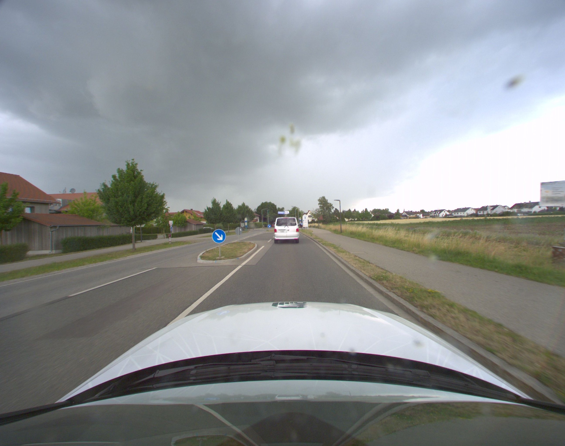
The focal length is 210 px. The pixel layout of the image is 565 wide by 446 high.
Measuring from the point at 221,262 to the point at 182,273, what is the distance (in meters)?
1.85

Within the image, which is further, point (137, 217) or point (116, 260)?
point (137, 217)

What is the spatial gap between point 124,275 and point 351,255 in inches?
325

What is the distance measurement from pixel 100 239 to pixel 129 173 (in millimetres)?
8731

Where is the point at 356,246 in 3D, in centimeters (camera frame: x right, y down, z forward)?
(413, 146, 1247)

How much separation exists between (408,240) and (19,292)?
1529 centimetres

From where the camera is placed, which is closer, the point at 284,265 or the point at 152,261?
the point at 284,265

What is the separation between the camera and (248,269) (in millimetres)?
7041

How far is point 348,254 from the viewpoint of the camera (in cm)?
909

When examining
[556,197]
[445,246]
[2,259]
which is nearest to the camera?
[556,197]

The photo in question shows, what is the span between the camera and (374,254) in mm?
9369

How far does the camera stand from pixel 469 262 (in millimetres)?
7114

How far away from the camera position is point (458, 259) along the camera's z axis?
771 cm

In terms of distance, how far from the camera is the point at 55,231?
1849cm

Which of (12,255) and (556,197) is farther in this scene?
(12,255)

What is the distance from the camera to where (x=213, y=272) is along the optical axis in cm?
675

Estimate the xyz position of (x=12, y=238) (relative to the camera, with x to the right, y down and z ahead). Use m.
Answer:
(-23.93, 1.42, 18.47)

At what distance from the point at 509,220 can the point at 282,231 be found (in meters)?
62.8

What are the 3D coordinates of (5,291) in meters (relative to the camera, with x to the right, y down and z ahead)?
(-7.58, 1.86, 5.70)

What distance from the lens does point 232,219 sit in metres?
43.8

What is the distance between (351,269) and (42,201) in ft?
139

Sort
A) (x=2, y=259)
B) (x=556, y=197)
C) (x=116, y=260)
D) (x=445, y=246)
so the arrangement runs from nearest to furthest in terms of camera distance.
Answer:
(x=556, y=197) < (x=445, y=246) < (x=116, y=260) < (x=2, y=259)

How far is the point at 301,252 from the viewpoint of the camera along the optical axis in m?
10.6
